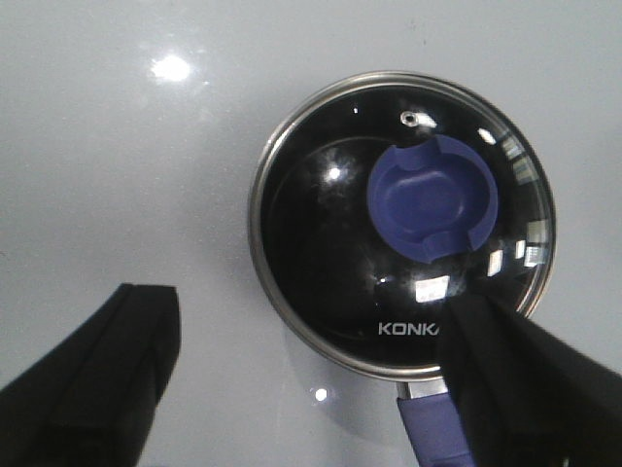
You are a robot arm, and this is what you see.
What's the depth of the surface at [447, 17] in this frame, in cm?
39.7
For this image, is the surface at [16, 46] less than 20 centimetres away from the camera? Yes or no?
No
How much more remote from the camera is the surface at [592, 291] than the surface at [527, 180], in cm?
8.8
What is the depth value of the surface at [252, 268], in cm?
34.2
